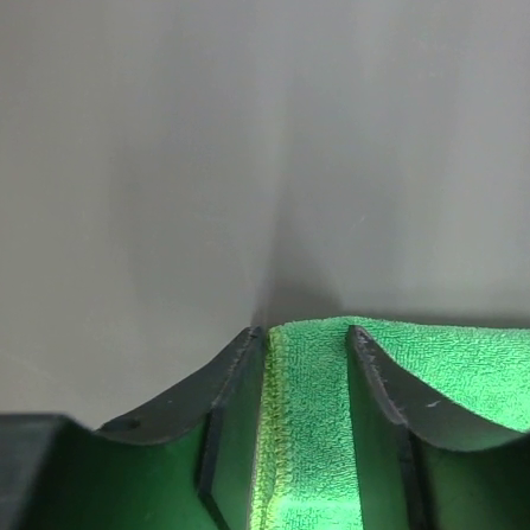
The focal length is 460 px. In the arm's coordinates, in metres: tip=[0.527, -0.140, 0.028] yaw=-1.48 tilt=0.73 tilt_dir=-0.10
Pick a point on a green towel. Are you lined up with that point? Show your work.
Green towel: pixel (524, 378)
Spot straight below the gripper: (303, 337)
Error right in the picture: about 0.071 m
Error up in the picture: about -0.013 m
Picture right, in the arm's axes = (cos(yaw), sin(yaw)) = (cos(-1.48), sin(-1.48)) = (0.091, -0.996)
Picture up, in the arm's axes = (-sin(yaw), cos(yaw)) = (0.996, 0.091)
Move = error right * picture right + error up * picture up = 0.071 * (0.091, -0.996) + (-0.013) * (0.996, 0.091) = (-0.006, -0.072) m
Goal = tip + move = (0.527, -0.140) + (-0.006, -0.072) = (0.521, -0.212) m
Length of the move = sqrt((-0.006)^2 + (-0.072)^2) = 0.072 m
Lined up (within 0.02 m)? 0.072 >= 0.02, so no
